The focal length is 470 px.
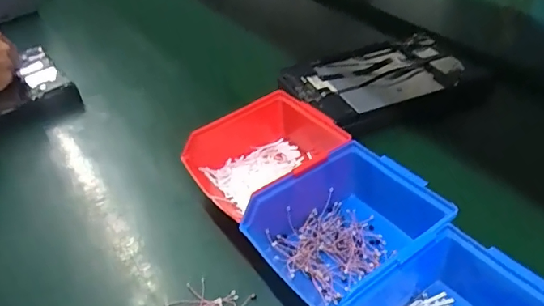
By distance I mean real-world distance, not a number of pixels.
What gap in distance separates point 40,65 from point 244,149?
0.396 meters

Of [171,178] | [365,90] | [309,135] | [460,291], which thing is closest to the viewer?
[460,291]

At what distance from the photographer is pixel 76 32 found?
3.339ft

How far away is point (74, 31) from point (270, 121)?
2.274 feet

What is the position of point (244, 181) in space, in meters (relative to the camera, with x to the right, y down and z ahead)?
(-0.029, 0.030, 0.480)

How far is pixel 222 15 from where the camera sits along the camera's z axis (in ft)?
3.582

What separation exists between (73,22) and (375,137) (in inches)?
30.28

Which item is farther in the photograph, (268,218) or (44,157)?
(44,157)

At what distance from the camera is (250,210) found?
0.401m

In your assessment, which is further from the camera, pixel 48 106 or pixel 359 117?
pixel 48 106

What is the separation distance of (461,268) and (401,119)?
242mm

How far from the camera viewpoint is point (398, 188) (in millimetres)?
473

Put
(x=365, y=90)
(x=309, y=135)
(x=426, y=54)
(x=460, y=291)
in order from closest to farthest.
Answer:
(x=460, y=291)
(x=309, y=135)
(x=365, y=90)
(x=426, y=54)

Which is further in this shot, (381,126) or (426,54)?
(426,54)

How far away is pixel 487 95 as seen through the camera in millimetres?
589

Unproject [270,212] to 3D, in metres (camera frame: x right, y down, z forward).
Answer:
(-0.001, 0.052, 0.410)

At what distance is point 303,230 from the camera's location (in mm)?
430

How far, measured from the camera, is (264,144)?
1.754 ft

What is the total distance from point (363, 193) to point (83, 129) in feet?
1.234

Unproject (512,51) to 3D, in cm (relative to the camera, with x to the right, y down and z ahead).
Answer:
(60.2, -25.4, 116.7)

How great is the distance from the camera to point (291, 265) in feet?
1.301

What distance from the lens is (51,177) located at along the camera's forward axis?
0.564 meters

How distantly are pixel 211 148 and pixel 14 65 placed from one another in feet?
1.095
